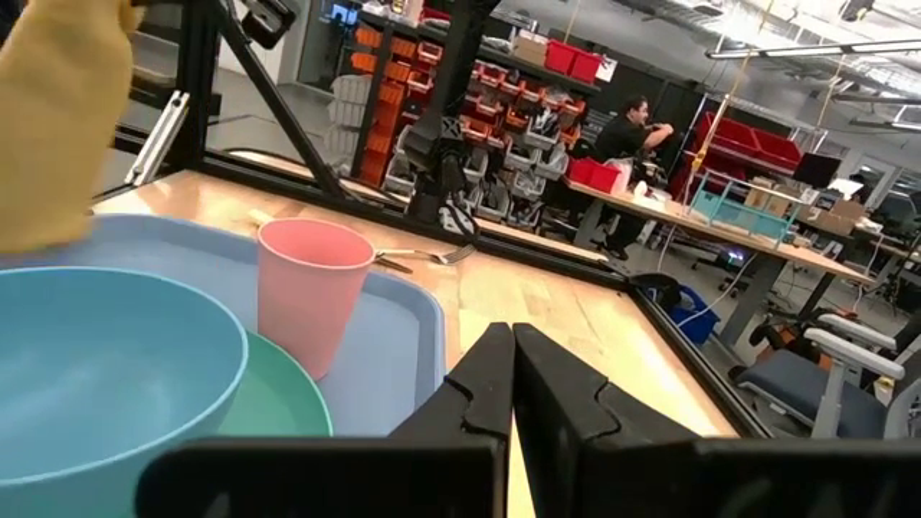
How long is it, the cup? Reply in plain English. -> Probably 9.7cm.
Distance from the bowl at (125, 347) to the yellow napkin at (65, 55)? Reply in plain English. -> About 22.5cm apart.
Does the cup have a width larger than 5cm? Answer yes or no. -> Yes.
